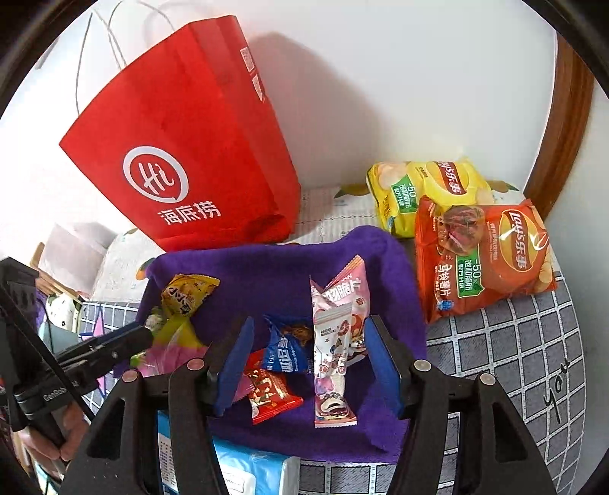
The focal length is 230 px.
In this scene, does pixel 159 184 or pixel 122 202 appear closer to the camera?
pixel 159 184

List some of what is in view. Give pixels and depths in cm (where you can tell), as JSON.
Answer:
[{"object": "grey checked cover", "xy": [533, 362]}, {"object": "yellow chip bag", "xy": [426, 190], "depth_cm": 23.2}, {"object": "red paper bag", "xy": [183, 152], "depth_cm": 17.2}, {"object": "orange chip bag", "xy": [483, 259], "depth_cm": 17.7}]

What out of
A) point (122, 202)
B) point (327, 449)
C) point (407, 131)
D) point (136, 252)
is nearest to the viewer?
point (327, 449)

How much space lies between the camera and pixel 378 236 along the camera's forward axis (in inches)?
9.19

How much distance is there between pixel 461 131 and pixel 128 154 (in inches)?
16.62

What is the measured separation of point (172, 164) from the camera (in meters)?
0.182

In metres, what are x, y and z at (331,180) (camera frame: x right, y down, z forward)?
(0.034, -0.121, 0.348)

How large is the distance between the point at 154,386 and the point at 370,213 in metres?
0.300

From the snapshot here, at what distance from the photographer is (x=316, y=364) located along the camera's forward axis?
16.5cm

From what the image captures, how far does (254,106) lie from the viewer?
18.5 cm

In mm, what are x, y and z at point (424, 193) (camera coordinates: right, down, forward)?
(128, -73, 232)

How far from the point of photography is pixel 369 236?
23.9cm

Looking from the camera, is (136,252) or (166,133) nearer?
(166,133)

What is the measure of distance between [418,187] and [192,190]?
245mm

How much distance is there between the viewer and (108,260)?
40.2 cm

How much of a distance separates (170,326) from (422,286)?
9.94 inches

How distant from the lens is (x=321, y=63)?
20.0 cm

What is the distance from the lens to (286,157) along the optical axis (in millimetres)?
288
